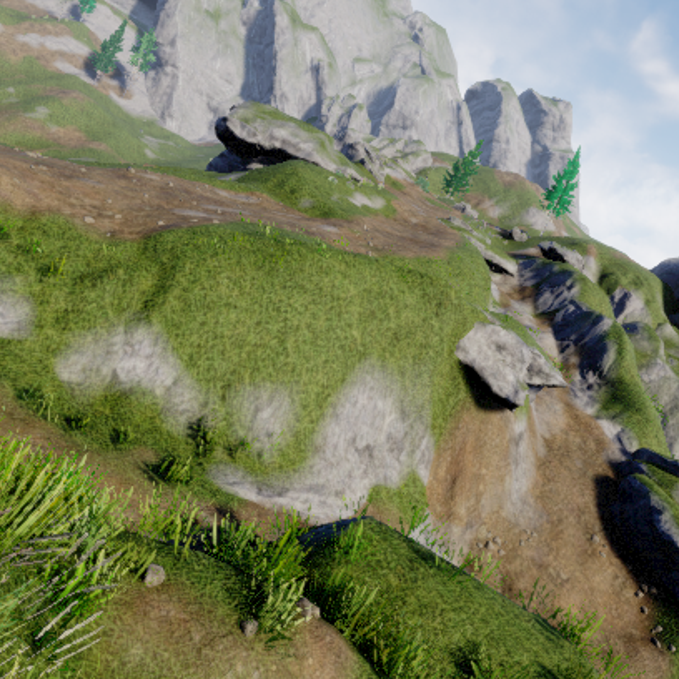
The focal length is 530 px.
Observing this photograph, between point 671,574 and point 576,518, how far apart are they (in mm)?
3538

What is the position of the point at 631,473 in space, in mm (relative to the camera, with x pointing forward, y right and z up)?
(22620, 12880, -5831)

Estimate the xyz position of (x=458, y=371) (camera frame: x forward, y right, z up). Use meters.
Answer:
(19.79, 4.55, -1.16)

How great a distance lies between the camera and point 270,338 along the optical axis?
17070mm

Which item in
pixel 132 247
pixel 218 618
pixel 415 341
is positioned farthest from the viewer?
pixel 415 341

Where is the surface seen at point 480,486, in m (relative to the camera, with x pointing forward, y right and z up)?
(19.28, 5.16, -5.24)

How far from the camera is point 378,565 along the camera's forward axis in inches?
347

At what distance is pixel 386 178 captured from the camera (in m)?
55.9

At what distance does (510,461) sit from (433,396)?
4142 millimetres

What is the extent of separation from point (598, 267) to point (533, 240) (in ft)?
25.7

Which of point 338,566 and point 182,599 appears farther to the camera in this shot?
point 338,566

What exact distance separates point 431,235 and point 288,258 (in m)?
20.7

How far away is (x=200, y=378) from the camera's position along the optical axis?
52.4ft

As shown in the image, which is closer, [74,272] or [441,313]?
[74,272]

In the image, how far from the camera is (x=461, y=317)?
65.2 feet

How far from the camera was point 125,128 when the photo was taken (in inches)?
3105

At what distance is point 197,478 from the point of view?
44.1 feet

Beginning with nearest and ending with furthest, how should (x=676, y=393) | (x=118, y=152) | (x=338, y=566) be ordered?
(x=338, y=566), (x=676, y=393), (x=118, y=152)

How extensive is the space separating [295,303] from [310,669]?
12239mm

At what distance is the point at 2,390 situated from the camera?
1315cm

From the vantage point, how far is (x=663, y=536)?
1885 cm

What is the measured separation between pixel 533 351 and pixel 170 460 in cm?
1334

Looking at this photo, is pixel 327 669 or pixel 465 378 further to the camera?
pixel 465 378
